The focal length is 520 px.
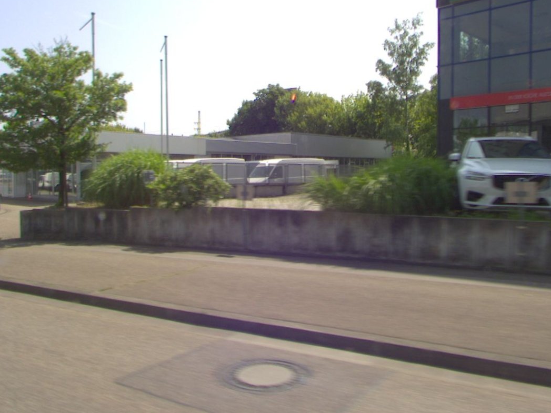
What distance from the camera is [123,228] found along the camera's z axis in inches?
494

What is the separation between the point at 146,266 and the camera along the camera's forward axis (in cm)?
892

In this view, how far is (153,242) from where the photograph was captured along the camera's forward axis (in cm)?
1205

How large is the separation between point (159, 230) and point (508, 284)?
7563 mm

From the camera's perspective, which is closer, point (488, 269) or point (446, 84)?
point (488, 269)

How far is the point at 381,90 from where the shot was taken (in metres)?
60.8

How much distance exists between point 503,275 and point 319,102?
7219 cm

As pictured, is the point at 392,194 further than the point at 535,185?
Yes

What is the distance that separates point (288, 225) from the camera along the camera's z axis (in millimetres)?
10107

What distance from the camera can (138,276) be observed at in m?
7.84

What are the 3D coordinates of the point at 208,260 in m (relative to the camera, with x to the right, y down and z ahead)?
(-1.26, 0.95, 9.61)

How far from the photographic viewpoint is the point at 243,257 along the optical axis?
394 inches

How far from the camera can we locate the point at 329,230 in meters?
9.66

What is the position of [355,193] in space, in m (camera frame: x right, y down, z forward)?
(1.49, -0.24, 9.69)

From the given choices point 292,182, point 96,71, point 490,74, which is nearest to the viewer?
point 96,71

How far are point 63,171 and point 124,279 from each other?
842cm

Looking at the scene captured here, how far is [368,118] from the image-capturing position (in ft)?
232

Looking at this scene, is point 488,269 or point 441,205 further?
point 441,205

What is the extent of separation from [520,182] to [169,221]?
719cm

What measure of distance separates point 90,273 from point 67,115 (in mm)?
7006

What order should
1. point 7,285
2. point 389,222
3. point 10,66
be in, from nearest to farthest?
point 7,285 < point 389,222 < point 10,66

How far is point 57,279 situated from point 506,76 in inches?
712

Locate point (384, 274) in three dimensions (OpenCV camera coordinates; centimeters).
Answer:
(165, 99, 791)
